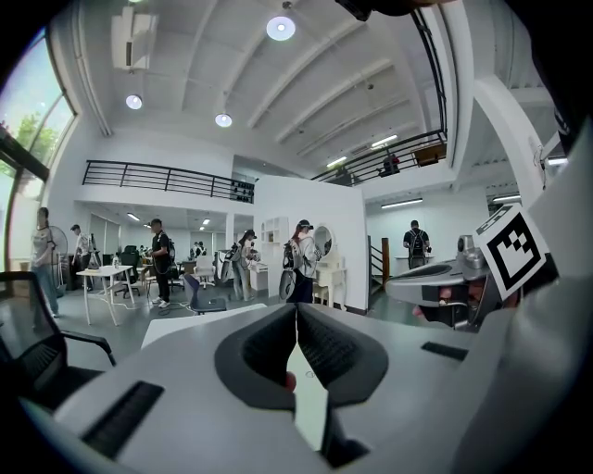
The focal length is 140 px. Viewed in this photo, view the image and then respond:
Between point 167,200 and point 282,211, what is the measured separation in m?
3.71

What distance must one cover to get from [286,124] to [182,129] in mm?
4398

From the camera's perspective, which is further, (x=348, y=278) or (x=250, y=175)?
(x=250, y=175)

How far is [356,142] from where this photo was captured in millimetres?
6165

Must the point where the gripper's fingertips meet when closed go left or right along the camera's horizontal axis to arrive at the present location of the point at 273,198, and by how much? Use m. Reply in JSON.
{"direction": "left", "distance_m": 0.712}

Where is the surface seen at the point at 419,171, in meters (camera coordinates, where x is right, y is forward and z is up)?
(3.240, 2.816, 1.657)

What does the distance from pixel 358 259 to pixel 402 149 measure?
3.98 m

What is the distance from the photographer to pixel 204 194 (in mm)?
4270

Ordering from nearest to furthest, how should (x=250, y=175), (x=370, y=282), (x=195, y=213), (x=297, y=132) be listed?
(x=370, y=282)
(x=195, y=213)
(x=297, y=132)
(x=250, y=175)

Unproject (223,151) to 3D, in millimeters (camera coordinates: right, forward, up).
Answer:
(-2942, 4859, 3389)

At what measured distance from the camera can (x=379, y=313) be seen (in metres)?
2.06

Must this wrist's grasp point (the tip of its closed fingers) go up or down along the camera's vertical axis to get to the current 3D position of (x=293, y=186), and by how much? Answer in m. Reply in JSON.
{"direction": "up", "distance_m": 1.335}

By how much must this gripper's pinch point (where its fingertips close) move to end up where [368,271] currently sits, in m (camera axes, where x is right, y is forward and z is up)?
(1.199, 2.053, -0.573)

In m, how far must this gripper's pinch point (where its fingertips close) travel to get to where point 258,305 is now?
0.96

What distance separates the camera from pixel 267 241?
3965mm

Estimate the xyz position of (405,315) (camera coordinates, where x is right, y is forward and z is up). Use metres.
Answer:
(1.852, 1.834, -1.376)

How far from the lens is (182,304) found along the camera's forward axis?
7.728 ft

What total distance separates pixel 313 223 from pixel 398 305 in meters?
2.46

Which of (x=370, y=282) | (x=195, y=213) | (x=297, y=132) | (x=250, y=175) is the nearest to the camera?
(x=370, y=282)

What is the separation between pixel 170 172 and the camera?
3.56 m

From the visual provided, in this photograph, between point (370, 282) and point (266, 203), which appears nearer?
point (370, 282)

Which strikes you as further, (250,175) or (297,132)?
(250,175)

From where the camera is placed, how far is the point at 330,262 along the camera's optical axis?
2.56m

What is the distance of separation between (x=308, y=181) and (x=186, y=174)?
421.5 cm

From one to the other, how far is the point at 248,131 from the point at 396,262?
315.75 inches

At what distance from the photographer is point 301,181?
338.9cm

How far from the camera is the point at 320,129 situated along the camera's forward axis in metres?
5.74
